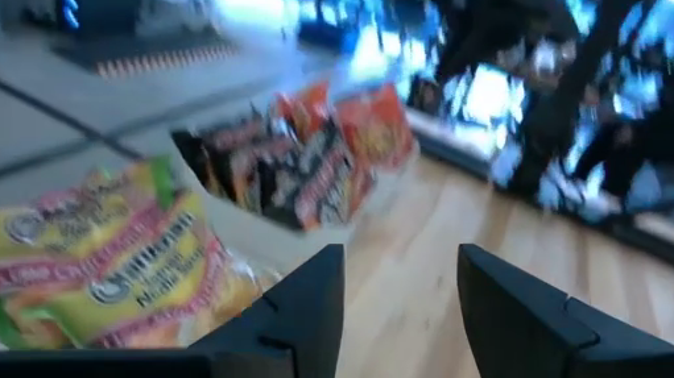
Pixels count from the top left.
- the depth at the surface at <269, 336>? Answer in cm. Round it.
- Approximately 6 cm
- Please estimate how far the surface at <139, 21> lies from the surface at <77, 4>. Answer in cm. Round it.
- Approximately 43 cm
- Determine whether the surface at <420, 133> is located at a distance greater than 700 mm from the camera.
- Yes
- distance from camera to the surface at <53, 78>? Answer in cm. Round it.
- Approximately 221 cm
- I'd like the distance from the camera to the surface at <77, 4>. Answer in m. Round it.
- Approximately 2.81 m
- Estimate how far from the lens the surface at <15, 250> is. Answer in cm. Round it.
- Approximately 26 cm
